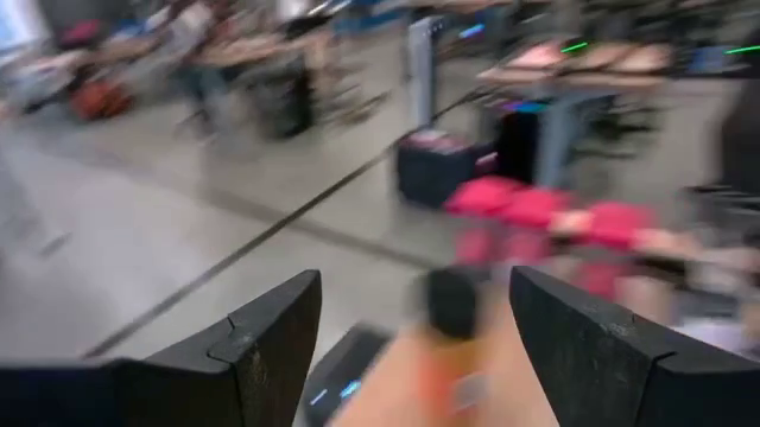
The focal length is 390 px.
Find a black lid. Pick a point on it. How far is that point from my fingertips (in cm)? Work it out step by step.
Where the fingertips would meet: at (418, 283), depth ≈ 11.0 cm
Black lid: at (449, 288), depth ≈ 23.2 cm
Forward = object depth − fingertip depth = 23.2 − 11.0 = 12.2 cm
Right of the fingertips ≈ 3.0 cm
Down from the fingertips ≈ 2.5 cm
Straight-line distance = √(forward² + right² + down²) = √(12.2² + 3.0² + 2.5²) = 12.8 cm
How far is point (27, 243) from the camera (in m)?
2.341
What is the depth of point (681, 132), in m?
2.988
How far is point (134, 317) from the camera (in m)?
1.736
